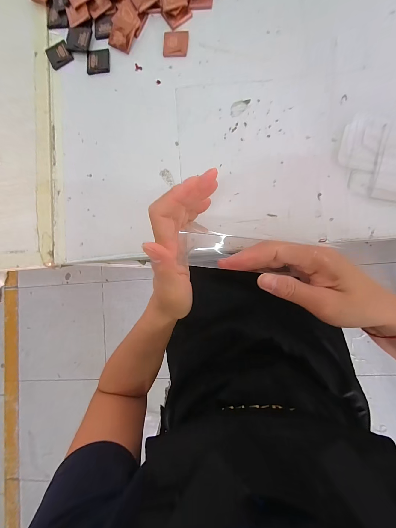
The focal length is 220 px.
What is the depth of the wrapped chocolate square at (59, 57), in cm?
33.3
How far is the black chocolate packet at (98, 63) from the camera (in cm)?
32.5
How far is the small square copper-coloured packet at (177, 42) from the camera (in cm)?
31.2
